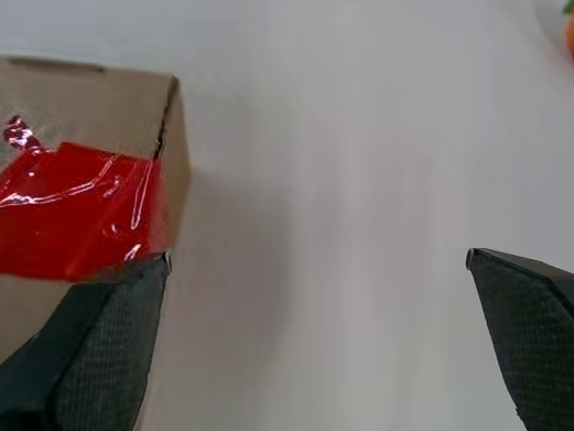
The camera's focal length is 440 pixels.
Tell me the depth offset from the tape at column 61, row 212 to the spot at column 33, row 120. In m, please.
0.021 meters.
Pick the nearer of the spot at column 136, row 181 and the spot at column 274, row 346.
The spot at column 136, row 181.
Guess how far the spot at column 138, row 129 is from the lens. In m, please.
0.149 meters.
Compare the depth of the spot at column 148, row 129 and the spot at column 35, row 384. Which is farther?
The spot at column 148, row 129.
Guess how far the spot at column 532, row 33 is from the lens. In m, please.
0.338 meters.
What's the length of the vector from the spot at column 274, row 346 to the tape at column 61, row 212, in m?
0.099 meters.
